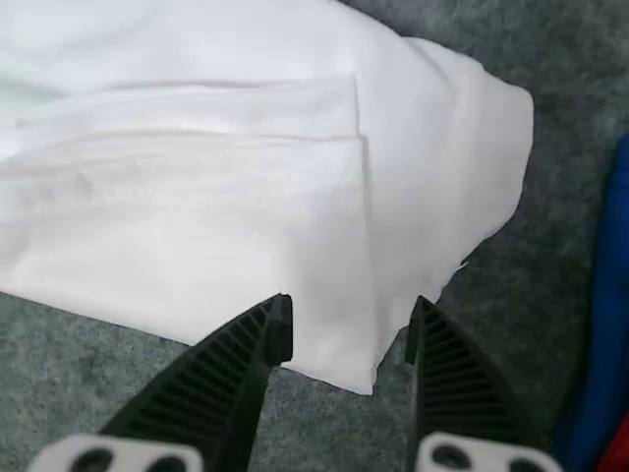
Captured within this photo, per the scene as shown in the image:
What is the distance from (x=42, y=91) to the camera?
146mm

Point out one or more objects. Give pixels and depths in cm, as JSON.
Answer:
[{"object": "white shirt", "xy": [198, 197], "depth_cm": 15.8}]

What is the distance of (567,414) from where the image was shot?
18.1cm

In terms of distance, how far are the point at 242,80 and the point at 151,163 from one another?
0.140ft

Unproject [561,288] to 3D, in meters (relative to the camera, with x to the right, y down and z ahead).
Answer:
(0.094, 0.021, 0.176)

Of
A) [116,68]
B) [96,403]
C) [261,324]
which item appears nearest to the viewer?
[261,324]

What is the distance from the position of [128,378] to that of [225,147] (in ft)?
0.31

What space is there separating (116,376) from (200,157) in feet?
0.29

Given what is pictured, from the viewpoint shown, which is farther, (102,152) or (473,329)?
(473,329)

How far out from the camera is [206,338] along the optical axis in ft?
0.34

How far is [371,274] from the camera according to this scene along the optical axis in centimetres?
16.8

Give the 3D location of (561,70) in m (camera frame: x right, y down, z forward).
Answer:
(0.086, -0.060, 0.160)

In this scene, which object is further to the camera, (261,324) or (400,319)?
(400,319)

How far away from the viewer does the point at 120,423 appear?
0.08 m

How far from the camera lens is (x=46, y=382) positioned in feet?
0.54

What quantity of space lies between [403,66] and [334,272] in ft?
0.26

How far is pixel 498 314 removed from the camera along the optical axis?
0.578ft

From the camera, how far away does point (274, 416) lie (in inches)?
6.94
